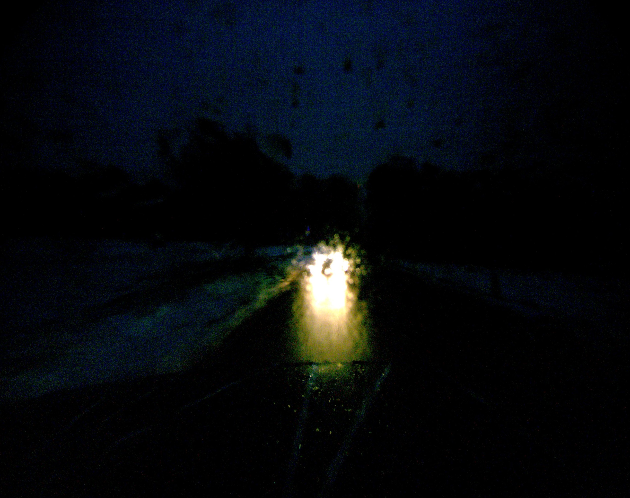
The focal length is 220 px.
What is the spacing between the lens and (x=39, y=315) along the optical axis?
4560mm

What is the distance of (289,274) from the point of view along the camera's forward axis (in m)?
13.1

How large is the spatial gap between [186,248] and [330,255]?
1673cm

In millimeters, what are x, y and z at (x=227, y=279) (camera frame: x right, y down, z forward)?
(-3757, 1182, 9384)

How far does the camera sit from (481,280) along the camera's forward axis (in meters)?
19.7

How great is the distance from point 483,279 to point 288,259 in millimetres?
17985

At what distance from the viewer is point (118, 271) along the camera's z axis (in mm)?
9069

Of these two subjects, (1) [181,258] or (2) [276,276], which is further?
(1) [181,258]

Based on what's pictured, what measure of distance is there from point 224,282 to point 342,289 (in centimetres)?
467

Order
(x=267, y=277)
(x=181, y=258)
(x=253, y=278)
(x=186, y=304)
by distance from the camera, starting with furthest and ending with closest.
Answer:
(x=181, y=258) → (x=267, y=277) → (x=253, y=278) → (x=186, y=304)

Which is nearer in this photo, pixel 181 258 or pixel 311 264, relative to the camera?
pixel 181 258

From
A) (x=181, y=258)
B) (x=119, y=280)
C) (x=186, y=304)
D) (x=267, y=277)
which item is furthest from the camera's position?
(x=181, y=258)

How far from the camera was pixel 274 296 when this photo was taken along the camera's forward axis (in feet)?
25.9

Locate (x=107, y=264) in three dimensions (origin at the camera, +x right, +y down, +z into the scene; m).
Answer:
(-9.66, 0.61, 10.22)

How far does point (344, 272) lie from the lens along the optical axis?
49.2 ft

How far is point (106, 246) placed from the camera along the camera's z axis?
20292 millimetres

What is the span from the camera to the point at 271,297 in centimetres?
776

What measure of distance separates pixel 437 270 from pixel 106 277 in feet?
97.0

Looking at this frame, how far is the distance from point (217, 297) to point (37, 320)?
3.46m

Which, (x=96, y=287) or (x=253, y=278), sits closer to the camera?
(x=96, y=287)

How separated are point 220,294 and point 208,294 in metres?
0.39

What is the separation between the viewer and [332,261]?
16724mm

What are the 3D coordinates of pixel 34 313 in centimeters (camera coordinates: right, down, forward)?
(-586, 129, 460)
